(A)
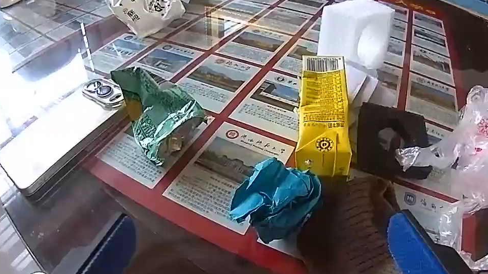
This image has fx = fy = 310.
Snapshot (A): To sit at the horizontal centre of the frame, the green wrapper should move right.
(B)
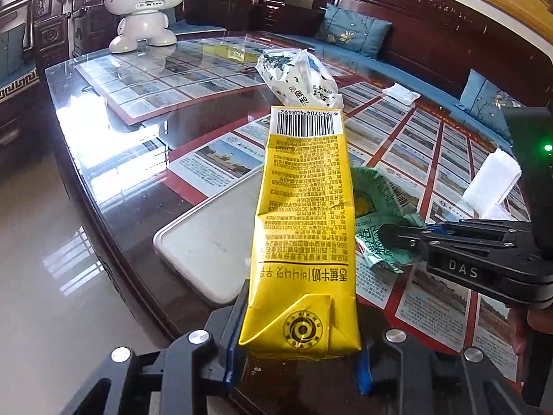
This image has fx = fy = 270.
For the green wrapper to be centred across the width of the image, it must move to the left.
